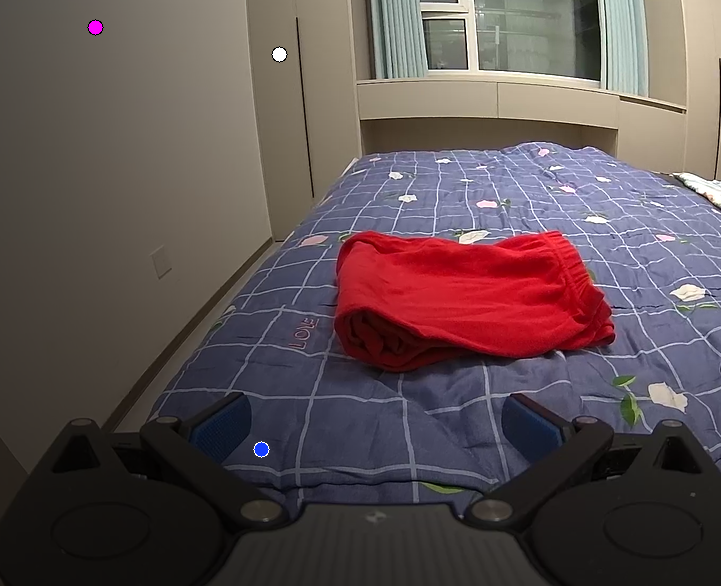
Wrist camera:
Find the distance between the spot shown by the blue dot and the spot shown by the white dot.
198.0 centimeters

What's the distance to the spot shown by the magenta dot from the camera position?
76.2 centimeters

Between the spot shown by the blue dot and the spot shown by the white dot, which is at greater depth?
the spot shown by the white dot

